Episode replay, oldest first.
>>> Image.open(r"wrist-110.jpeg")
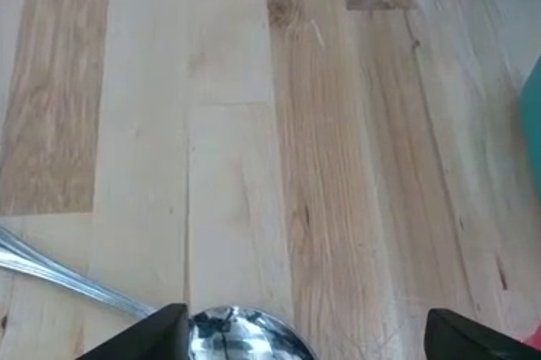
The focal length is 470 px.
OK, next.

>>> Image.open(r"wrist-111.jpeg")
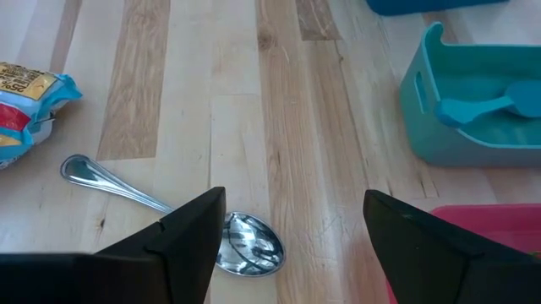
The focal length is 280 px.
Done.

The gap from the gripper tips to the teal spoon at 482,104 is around 16.1 centimeters.
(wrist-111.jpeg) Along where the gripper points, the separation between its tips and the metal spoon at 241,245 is 4.8 centimeters.
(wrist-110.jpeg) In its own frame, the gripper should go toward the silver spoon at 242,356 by 1.9 centimeters to the left and 4.5 centimeters down.
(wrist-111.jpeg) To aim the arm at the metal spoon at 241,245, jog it 3.0 centimeters to the left and 6.3 centimeters down.
